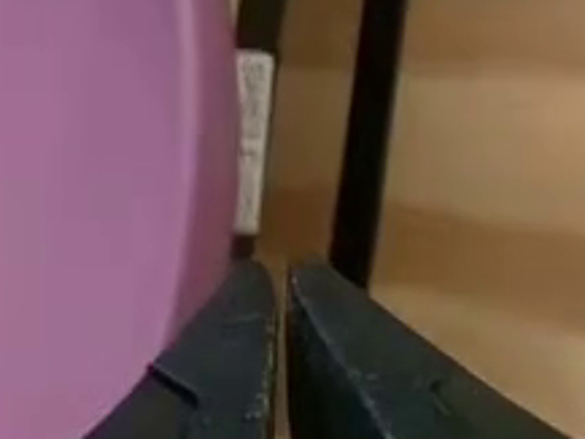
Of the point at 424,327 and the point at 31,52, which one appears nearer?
the point at 424,327

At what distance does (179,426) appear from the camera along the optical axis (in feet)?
0.218

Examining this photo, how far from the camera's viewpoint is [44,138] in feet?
0.679

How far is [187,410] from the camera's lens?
0.069 metres

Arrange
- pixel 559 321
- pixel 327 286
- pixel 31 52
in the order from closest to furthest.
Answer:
1. pixel 327 286
2. pixel 559 321
3. pixel 31 52

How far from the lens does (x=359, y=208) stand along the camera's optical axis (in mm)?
192

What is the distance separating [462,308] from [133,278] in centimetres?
6.5

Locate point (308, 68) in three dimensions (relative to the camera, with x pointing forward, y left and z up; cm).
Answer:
(20.3, -0.3, 3.5)

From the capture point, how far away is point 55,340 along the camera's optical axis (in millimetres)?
194

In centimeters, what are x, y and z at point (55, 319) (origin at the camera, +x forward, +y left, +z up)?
(19.6, 5.4, -2.2)

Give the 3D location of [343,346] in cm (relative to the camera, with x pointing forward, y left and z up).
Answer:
(8.2, -0.4, -1.1)

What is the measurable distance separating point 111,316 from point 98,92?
0.050 m

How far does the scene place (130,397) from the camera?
0.072 metres

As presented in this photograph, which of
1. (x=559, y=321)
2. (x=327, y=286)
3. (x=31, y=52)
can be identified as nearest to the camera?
(x=327, y=286)

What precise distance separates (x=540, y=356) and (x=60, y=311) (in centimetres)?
10.0

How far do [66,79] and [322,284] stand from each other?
12.5 centimetres

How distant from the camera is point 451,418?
0.070m

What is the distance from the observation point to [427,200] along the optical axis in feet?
0.597

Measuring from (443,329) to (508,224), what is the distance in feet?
0.082

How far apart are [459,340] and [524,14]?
0.064 m

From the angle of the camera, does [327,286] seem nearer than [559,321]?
Yes

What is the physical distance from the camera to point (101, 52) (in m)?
0.192
